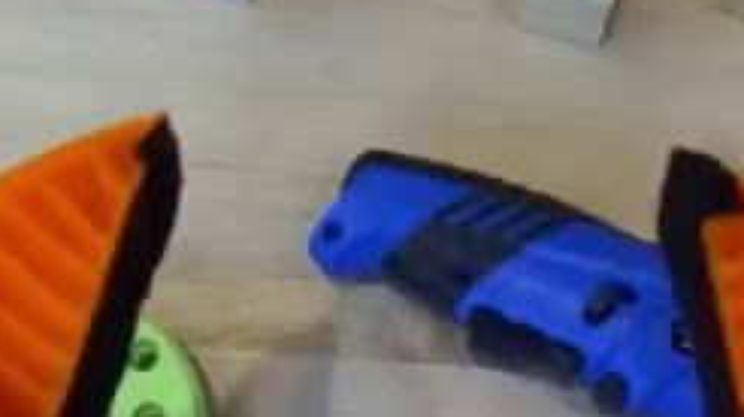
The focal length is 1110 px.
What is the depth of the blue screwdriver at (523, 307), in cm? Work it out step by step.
True size ≈ 5.2 cm
Opposite edges: (498, 364), (568, 207)
Size in the image = √((568 − 498)² + (364 − 207)²) = 172 px
Depth = focal length × true size ÷ size in the image = 1110 × 5.2 ÷ 172 = 33.6 cm
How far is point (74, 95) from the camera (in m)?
0.387
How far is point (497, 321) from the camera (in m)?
0.322
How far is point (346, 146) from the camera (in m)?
0.380
